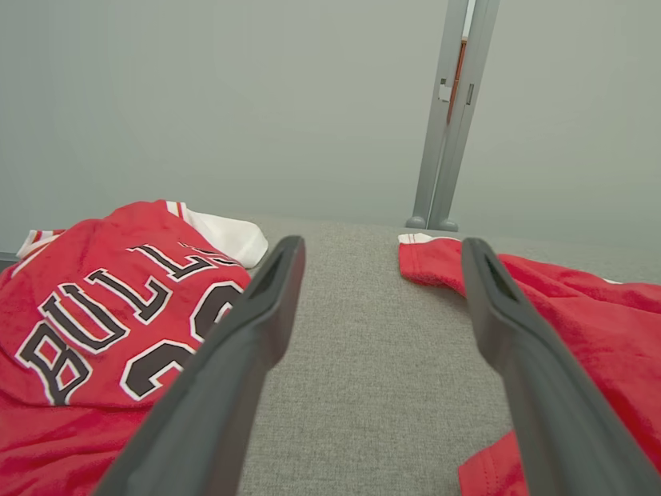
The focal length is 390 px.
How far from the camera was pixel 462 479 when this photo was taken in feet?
0.58

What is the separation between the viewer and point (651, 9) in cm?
54.0

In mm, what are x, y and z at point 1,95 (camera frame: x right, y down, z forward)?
(-576, -267, 702)

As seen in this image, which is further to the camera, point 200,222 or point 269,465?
point 200,222

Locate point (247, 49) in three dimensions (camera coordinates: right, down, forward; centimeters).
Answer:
(-13.6, -32.6, 63.5)

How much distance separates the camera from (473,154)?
0.69 meters

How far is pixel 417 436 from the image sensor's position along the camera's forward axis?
22.5cm

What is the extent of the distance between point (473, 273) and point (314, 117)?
638 millimetres

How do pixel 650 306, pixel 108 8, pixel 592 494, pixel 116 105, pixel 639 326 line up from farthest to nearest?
1. pixel 116 105
2. pixel 108 8
3. pixel 650 306
4. pixel 639 326
5. pixel 592 494

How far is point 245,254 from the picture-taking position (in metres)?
0.35

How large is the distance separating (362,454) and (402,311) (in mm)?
121

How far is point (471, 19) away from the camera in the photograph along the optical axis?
58.1cm

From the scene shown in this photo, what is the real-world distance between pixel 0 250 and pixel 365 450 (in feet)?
3.20

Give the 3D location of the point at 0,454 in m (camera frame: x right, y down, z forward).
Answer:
(-0.151, 0.094, 0.189)

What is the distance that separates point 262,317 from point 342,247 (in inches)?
12.64

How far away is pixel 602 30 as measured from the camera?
0.56 metres

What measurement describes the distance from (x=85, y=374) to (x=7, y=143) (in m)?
0.75

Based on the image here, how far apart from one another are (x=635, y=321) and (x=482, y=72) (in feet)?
1.65

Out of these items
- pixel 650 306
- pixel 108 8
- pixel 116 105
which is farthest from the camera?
pixel 116 105

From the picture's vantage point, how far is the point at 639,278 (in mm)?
380

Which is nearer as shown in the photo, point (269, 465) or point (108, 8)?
point (269, 465)

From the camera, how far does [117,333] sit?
0.803ft

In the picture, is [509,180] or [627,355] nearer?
[627,355]
